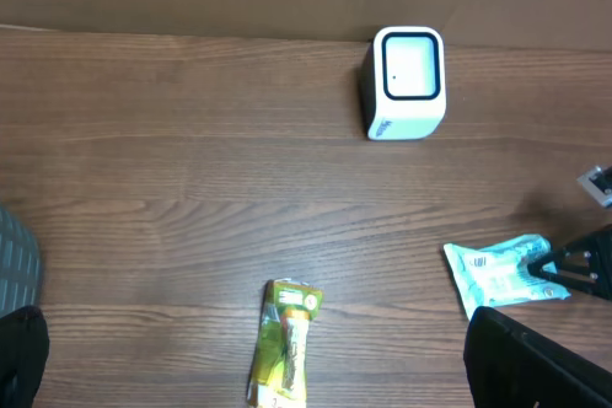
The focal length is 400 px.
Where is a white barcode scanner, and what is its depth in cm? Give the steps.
Position in the image: (402, 71)
Edge pixels: (403, 26), (403, 139)
Apparent size = 139 - 26 = 113 px
Physical size ≈ 14.0 cm
Distance = focal length · physical size / apparent size = 400 · 14.0 / 113 = 49.6 cm
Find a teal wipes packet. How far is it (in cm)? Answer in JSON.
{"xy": [495, 280], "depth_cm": 47.5}
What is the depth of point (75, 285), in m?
0.448
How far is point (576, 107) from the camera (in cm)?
57.2
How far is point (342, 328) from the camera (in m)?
0.448
